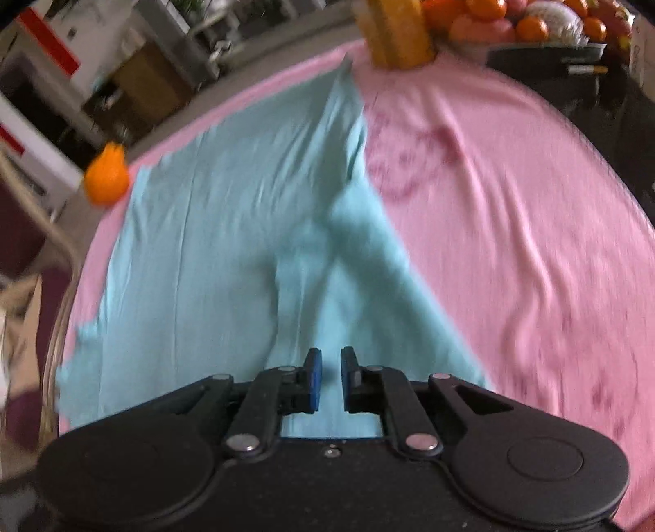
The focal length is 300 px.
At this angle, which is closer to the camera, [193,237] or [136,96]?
[193,237]

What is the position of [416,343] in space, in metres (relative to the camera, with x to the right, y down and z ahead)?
(0.047, 0.034, 0.167)

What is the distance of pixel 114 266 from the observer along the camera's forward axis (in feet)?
1.073

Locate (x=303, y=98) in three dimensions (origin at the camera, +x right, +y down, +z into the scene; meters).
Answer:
(-0.040, -0.246, 0.348)

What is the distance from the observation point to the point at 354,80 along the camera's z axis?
33.2 cm

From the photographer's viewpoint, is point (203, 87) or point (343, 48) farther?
point (203, 87)

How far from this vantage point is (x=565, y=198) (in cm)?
17.0

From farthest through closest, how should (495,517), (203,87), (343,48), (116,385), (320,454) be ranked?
(203,87), (343,48), (116,385), (320,454), (495,517)

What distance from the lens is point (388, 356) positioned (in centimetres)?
17.0

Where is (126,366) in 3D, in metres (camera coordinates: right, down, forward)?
(-0.209, 0.083, 0.248)

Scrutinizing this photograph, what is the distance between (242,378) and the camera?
0.197 metres

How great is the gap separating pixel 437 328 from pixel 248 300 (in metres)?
0.139

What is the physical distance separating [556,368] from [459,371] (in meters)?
0.060

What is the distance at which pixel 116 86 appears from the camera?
1437 mm

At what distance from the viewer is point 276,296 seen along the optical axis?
8.61 inches

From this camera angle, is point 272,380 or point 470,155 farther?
point 470,155

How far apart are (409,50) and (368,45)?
5.7cm

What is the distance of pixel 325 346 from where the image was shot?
187mm

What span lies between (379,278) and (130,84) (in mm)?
2395

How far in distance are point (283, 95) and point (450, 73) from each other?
0.232 metres

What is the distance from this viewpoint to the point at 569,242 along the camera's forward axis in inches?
6.22

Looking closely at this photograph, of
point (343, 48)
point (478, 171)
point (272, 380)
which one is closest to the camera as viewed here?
point (272, 380)

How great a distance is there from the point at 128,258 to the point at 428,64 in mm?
461
